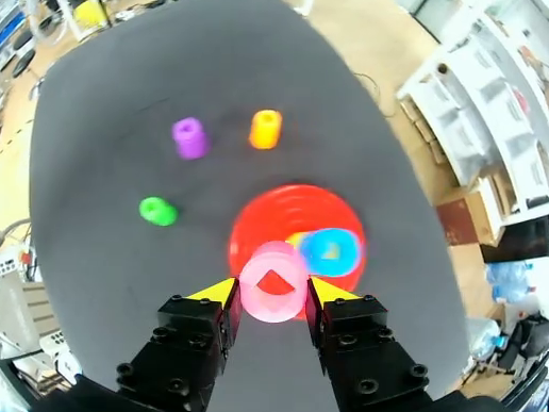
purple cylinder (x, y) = [189, 137]
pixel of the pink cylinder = [272, 309]
